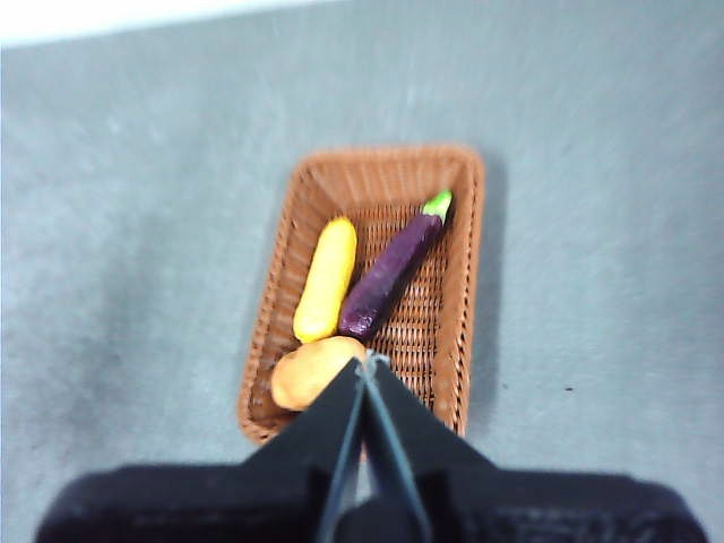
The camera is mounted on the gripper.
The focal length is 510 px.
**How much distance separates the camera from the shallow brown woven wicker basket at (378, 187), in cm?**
Looks like 52.7 centimetres.

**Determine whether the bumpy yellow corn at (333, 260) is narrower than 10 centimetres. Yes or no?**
Yes

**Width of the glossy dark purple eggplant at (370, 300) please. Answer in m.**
Probably around 0.035 metres.

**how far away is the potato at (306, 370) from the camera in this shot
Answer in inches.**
Looks like 16.5 inches.

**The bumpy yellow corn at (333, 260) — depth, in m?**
0.476 metres, roughly.

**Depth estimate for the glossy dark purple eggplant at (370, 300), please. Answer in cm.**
Somewhere near 45.2 centimetres.

